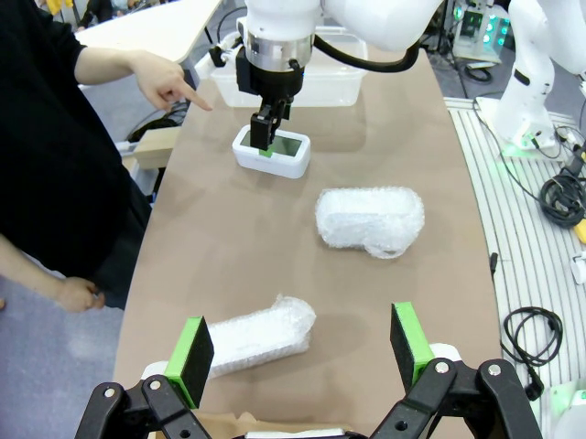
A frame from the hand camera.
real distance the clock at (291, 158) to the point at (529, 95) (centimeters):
63.2
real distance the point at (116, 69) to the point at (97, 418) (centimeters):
61.3
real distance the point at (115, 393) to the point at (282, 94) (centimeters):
42.0
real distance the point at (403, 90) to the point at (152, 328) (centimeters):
71.5
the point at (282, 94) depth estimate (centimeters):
43.2
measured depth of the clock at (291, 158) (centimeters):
56.2
